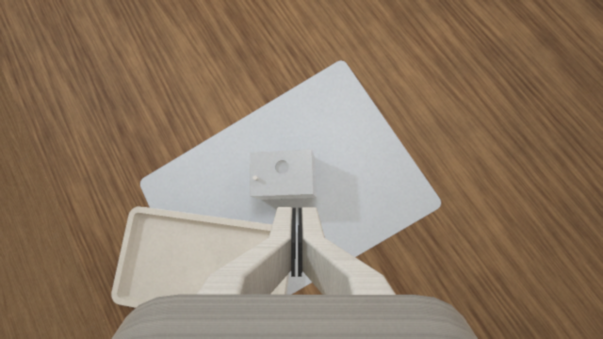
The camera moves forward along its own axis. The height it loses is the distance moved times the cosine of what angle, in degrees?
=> 12°.
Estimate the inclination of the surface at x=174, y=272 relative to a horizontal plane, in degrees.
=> 0°.
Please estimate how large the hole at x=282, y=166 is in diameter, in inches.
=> 0.7 inches.
